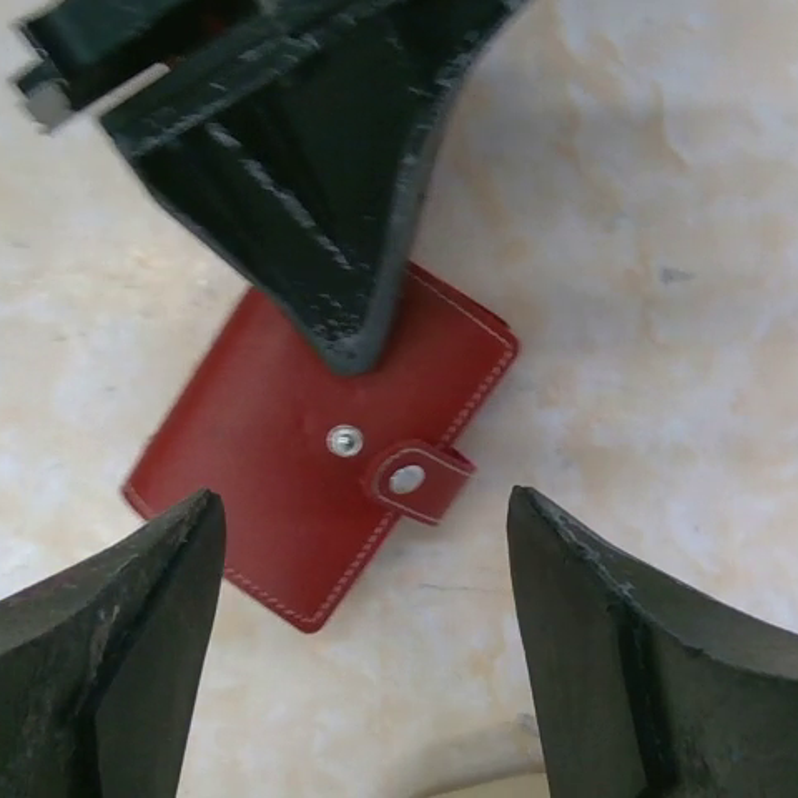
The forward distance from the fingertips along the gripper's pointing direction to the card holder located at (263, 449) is 0.042 meters.
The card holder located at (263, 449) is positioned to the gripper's left.
